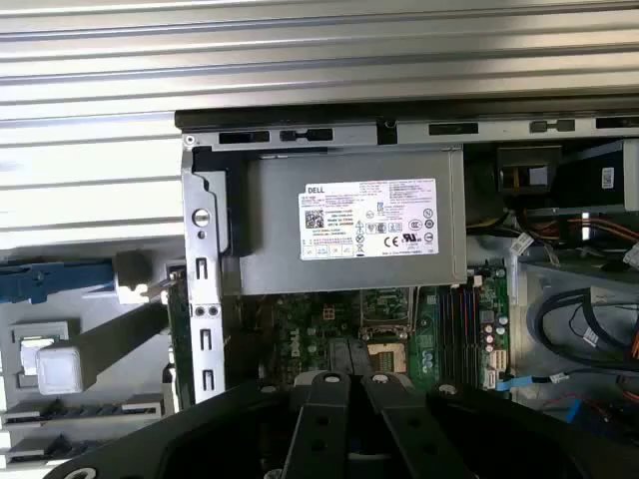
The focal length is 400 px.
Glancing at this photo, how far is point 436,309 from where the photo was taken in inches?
14.53

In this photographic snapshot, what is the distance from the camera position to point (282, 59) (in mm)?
369

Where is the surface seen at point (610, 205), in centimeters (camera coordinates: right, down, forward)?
(17.4, -2.4, 23.4)

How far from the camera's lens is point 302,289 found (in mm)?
224

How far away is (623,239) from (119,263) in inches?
17.86

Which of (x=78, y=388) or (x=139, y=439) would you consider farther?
(x=78, y=388)

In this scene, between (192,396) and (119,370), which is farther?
(119,370)

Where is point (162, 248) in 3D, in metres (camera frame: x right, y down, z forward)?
(-0.150, 0.005, 0.375)

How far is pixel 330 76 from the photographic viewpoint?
37.0 centimetres

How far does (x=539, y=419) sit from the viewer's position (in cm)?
9.5

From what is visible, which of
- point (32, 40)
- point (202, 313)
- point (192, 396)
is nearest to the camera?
point (202, 313)

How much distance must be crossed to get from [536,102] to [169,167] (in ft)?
1.008

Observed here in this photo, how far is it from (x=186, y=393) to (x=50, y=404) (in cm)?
16.0

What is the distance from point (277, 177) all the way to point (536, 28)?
0.319 meters

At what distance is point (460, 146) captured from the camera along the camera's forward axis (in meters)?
0.222

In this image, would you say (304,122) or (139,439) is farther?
(304,122)

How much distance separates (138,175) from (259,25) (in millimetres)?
182

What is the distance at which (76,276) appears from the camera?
291 millimetres

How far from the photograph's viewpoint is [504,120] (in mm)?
211

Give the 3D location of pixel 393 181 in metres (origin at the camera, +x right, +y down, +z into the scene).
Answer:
(0.041, -0.036, 0.222)

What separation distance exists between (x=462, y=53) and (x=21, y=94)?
0.420 m

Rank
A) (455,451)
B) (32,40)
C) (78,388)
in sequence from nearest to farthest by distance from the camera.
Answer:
(455,451) → (78,388) → (32,40)

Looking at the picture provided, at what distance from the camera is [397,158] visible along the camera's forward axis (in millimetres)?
222
